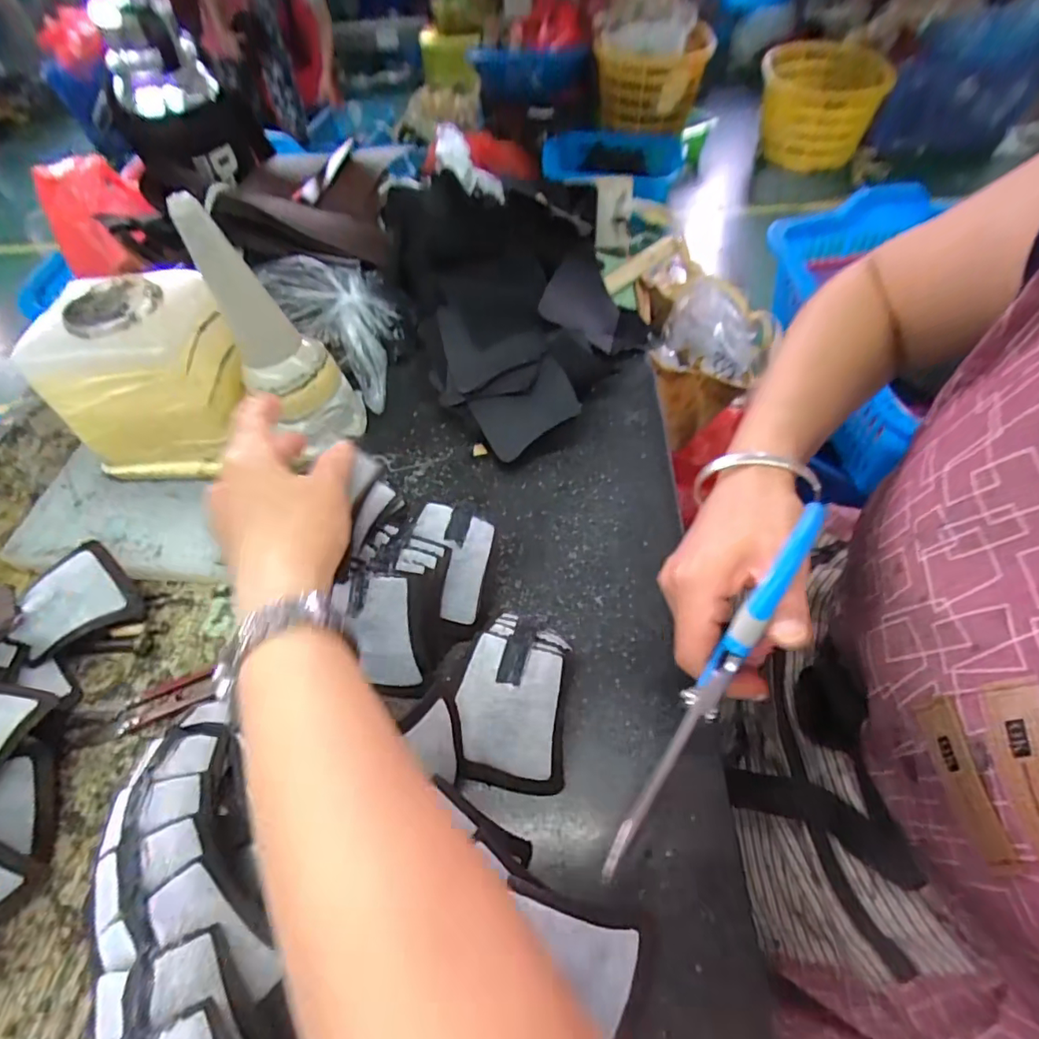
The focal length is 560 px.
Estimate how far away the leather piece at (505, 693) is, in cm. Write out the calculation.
Endpoints: (513, 614), (504, 789)
True span ≈ 9.9 cm
Span in the image = √((513 - 504)² + (789 - 614)²) = 175 px
Distance from the camera = focal length · true span / span in the image = 560 · 9.9 / 175 = 31.7 cm
